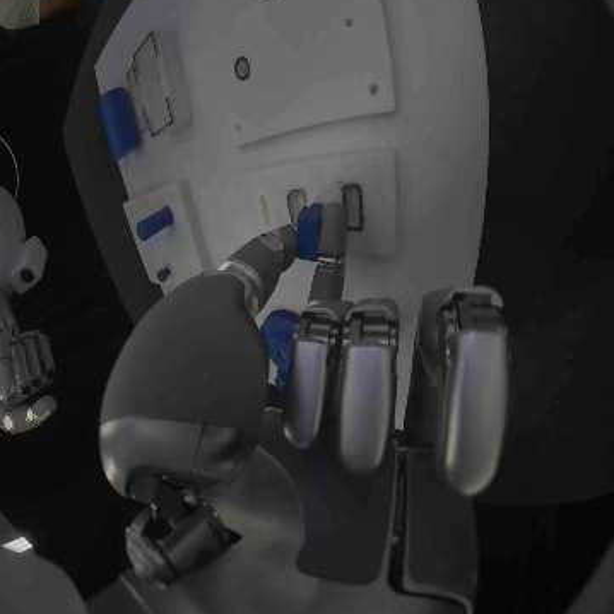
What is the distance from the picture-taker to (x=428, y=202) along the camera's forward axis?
0.111m

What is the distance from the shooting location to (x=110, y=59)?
132mm

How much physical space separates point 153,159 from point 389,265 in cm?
23.3

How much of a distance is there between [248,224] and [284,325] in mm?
74

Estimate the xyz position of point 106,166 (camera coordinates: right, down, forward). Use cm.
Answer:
(-30.1, -16.6, 23.7)

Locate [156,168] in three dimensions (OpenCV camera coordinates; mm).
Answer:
(-151, -112, 184)

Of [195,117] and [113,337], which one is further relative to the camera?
[113,337]

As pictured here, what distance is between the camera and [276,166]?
0.131 m

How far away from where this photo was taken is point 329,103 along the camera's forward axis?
0.099 m

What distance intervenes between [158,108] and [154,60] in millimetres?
32

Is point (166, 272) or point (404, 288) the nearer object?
point (404, 288)

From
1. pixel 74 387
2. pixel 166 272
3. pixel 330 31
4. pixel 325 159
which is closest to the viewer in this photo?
pixel 330 31

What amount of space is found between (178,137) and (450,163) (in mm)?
201

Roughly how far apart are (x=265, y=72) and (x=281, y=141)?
0.035 m

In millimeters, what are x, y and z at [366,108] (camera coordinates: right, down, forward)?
(32, -76, 94)

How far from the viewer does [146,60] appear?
108mm

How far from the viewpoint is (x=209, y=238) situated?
7.84 inches

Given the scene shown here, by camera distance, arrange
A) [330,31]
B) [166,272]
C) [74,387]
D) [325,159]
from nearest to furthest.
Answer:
[330,31] < [325,159] < [166,272] < [74,387]

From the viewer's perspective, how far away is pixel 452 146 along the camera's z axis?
91 mm

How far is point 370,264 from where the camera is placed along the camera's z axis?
0.476ft

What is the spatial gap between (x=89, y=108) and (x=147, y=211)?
0.705 ft

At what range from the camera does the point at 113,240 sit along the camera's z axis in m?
0.336

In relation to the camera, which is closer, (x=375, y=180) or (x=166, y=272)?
(x=375, y=180)
